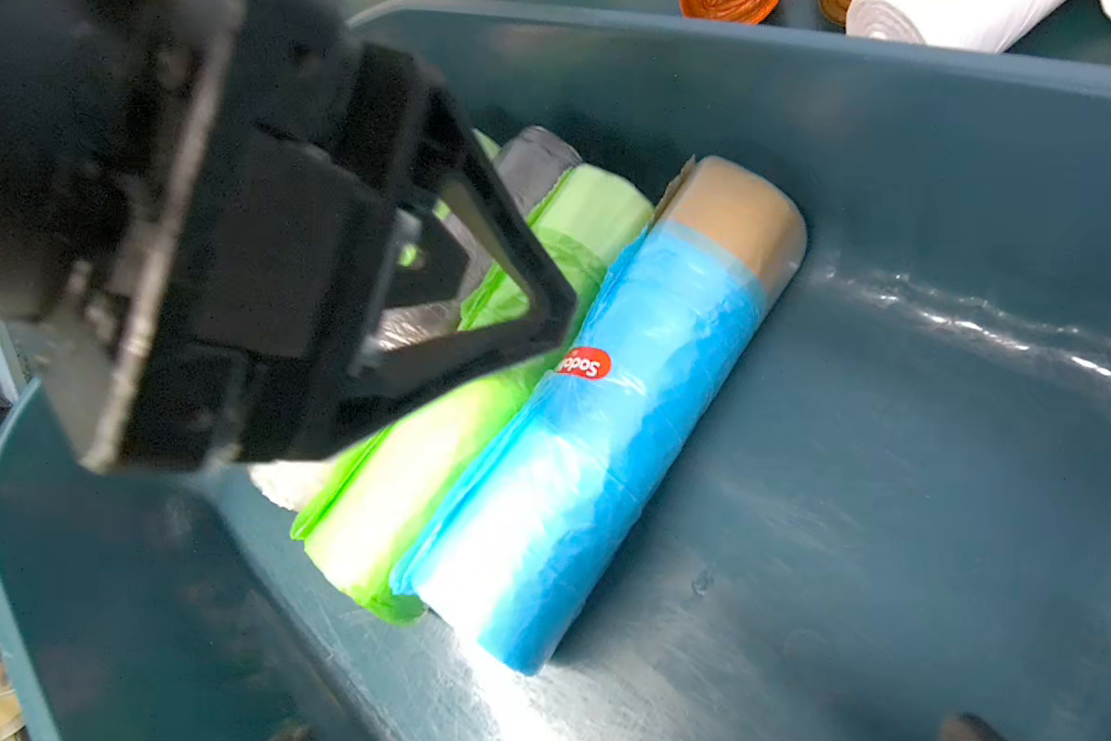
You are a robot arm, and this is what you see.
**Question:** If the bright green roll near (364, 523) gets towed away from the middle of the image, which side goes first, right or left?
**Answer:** left

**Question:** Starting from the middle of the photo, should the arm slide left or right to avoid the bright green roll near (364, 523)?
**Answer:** right

